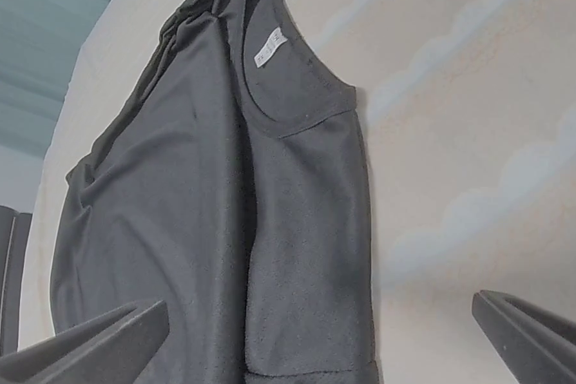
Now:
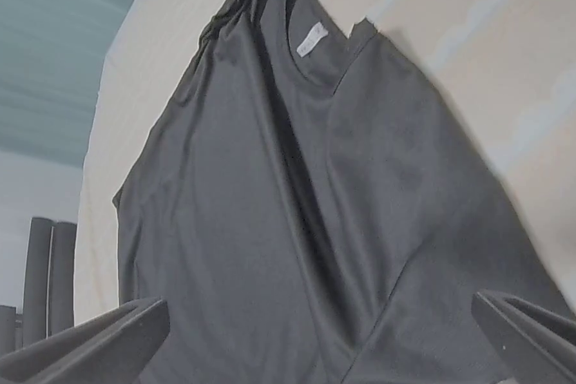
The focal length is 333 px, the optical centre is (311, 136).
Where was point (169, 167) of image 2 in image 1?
[116, 171]
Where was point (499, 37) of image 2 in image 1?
[489, 54]
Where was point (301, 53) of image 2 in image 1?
[258, 61]
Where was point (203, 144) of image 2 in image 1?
[150, 149]
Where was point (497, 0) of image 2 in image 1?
[489, 9]
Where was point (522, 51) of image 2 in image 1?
[516, 72]
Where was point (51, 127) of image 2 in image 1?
[22, 114]
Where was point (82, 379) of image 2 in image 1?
on the gripper
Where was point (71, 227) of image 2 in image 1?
[29, 220]
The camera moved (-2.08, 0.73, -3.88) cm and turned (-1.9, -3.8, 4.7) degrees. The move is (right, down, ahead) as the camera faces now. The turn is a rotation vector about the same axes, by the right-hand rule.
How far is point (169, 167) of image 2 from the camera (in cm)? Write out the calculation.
Same point in image 1: (116, 171)
Lens distortion: too large to triangulate
Estimated depth: about 43.5 cm
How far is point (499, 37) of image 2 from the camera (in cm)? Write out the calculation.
Same point in image 1: (489, 54)
Lens distortion: too large to triangulate
Estimated depth: about 17.3 cm
